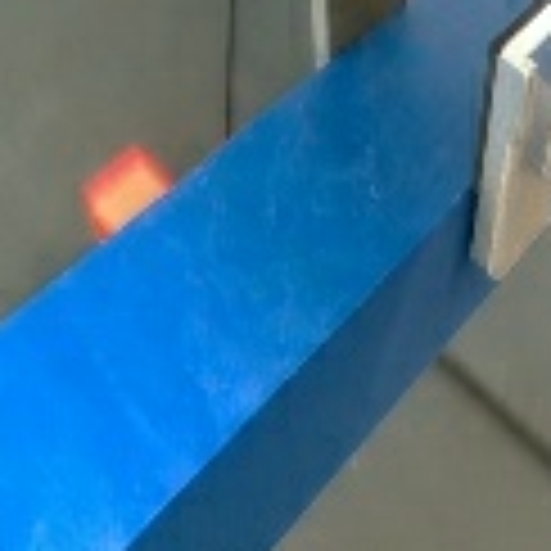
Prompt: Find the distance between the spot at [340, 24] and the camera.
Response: 15.8 centimetres

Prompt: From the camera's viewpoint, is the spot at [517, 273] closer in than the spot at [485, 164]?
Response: Nope

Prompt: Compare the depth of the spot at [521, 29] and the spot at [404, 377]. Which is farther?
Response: The spot at [404, 377]

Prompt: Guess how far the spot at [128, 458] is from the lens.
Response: 11.5 centimetres

